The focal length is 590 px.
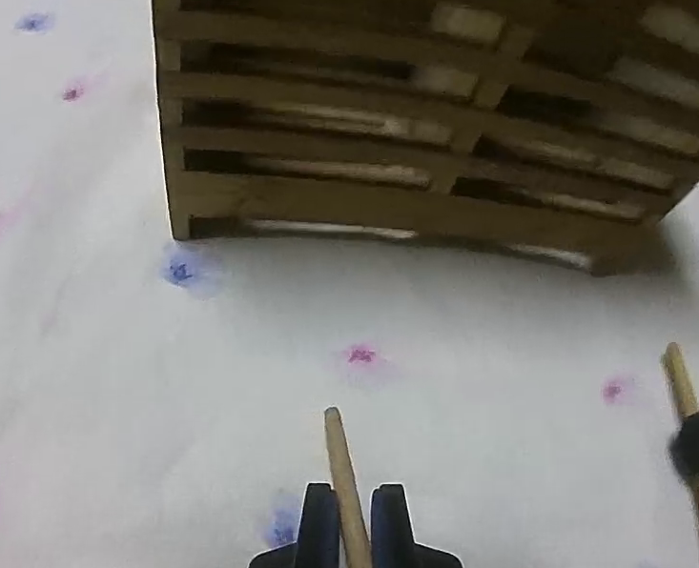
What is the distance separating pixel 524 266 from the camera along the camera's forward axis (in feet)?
0.60

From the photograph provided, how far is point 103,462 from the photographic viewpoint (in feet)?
0.43

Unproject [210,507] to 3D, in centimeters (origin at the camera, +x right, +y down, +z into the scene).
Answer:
(-3.4, 5.3, 13.0)

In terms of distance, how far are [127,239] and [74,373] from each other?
0.04 m

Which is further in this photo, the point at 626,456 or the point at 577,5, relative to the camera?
the point at 626,456

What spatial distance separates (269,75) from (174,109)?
0.94 inches

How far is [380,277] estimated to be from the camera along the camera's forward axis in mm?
172

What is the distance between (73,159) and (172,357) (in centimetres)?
8.0

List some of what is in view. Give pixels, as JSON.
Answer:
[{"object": "wooden stick", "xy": [340, 454]}]

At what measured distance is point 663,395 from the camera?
0.558ft

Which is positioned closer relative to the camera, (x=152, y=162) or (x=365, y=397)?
(x=365, y=397)

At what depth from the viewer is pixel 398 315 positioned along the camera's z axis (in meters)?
0.17

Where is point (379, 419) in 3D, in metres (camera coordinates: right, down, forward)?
(0.008, 0.035, 0.149)

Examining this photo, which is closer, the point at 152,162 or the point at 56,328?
the point at 56,328

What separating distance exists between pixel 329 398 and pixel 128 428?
5.2cm

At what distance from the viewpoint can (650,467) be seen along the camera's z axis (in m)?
0.16

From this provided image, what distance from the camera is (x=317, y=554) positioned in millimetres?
95

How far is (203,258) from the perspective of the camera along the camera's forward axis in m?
0.17
